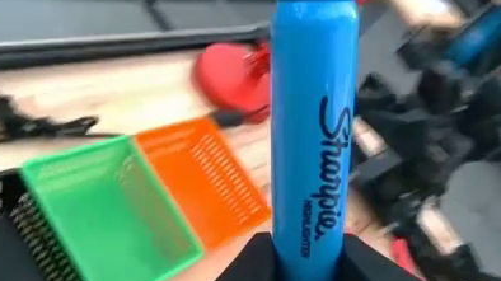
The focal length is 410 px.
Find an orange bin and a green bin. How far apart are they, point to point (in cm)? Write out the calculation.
Orange bin: at (188, 154), depth ≈ 54.0 cm
Green bin: at (112, 214), depth ≈ 44.1 cm
Offset in the image plane ≈ 9.5 cm
Depth offset = 54.0 - 44.1 = 9.9 cm
Straight-line distance = √(offset in the image plane² + depth offset²) = √(9.5² + 9.9²) = 13.7 cm
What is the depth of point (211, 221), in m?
0.51
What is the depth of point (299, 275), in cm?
9.1
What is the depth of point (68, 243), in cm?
34.4
